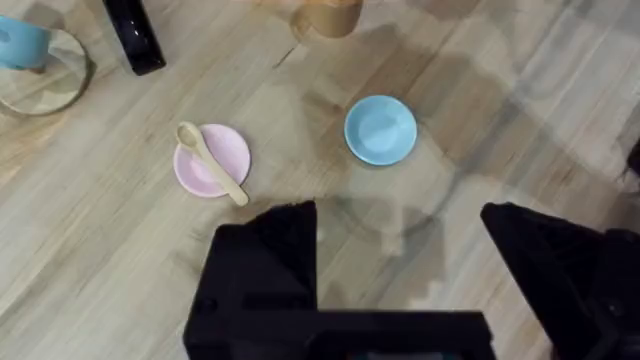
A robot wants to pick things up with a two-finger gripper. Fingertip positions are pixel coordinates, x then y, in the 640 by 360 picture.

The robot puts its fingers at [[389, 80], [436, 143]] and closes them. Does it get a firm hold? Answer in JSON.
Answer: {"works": false, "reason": "slips"}

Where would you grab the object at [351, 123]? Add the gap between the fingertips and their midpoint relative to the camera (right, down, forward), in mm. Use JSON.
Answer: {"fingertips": [[345, 109], [411, 156]], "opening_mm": 90, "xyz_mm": [68, -57, 406]}

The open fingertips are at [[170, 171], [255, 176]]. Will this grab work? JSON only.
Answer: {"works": true}

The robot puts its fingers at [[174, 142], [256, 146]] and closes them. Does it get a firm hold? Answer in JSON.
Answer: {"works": true}

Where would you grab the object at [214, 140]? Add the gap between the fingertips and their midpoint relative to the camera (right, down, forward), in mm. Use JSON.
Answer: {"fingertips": [[185, 194], [243, 132]], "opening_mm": 90, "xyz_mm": [-109, -22, 390]}

